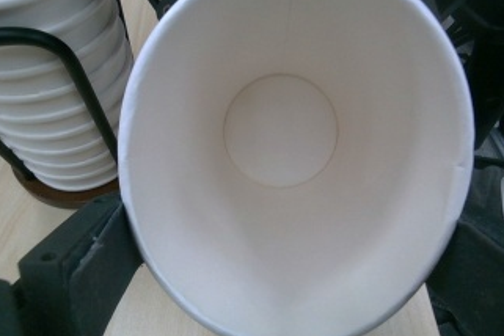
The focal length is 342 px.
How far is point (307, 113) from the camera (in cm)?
13.3
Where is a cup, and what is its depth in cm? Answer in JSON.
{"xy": [294, 170], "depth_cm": 14.5}
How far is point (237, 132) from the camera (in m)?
0.138
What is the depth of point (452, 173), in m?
0.074
